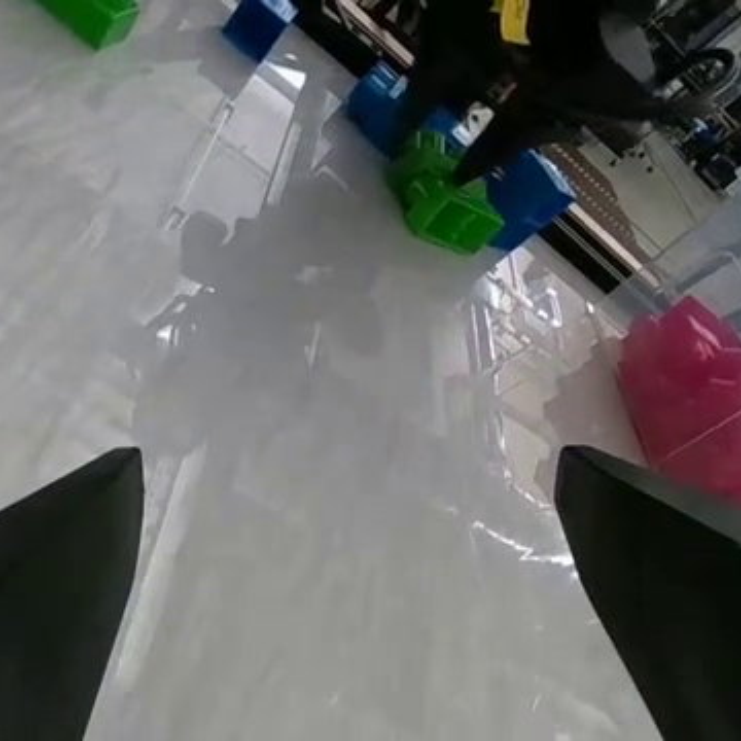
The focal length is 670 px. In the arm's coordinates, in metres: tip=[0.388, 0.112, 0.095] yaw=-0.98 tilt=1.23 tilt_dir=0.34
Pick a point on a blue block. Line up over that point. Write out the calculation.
Blue block: pixel (243, 33)
Going straight down, the gripper lands at: (98, 675)
Offset right in the image ~ 0.002 m
Offset up in the image ~ 0.394 m
Image right, in the arm's axes = (cos(yaw), sin(yaw)) = (cos(-0.98), sin(-0.98)) = (0.557, -0.830)
Image up, in the arm's axes = (-sin(yaw), cos(yaw)) = (0.830, 0.557)
Move = offset right * image right + offset up * image up = 0.002 * (0.557, -0.830) + 0.394 * (0.830, 0.557) = (0.328, 0.218) m
Target = tip + move = (0.388, 0.112) + (0.328, 0.218) = (0.716, 0.330) m
Distance to move = sqrt(0.328**2 + 0.218**2) = 0.394 m
Already lined up (within 0.02 m)? 0.394 >= 0.02, so no
